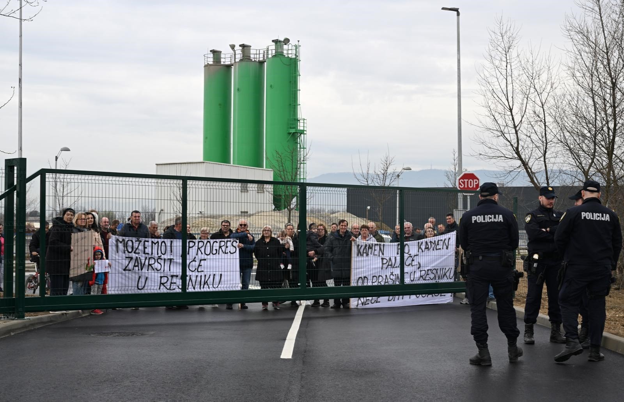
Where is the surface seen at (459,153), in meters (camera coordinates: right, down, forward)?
(5.95, -1.92, 27.38)

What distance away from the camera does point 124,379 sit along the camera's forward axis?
21.9ft

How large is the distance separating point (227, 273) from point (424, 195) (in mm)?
4815

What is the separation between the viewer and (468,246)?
319 inches

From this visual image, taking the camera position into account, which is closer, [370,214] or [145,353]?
[145,353]

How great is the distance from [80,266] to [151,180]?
74.0 inches

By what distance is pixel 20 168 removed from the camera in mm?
10906

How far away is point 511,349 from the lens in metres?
7.73

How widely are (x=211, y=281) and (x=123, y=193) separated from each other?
2341 millimetres

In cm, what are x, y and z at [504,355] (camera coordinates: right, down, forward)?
(233, 187, 821)

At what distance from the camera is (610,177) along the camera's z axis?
48.5 feet

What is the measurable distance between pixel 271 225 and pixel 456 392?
7.42m

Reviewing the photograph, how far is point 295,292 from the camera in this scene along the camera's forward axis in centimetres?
1316

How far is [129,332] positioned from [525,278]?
11.5m

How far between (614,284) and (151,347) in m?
11.7

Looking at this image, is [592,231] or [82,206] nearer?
[592,231]

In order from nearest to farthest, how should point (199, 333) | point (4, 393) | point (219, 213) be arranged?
1. point (4, 393)
2. point (199, 333)
3. point (219, 213)

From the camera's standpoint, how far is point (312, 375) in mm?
6906

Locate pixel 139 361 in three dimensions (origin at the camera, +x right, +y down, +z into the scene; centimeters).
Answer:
(-195, 181, 765)

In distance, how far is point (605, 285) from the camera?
7.90 m

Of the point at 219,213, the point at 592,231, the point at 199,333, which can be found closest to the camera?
the point at 592,231

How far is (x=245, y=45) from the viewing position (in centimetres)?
5647

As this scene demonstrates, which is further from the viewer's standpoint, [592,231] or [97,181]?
[97,181]
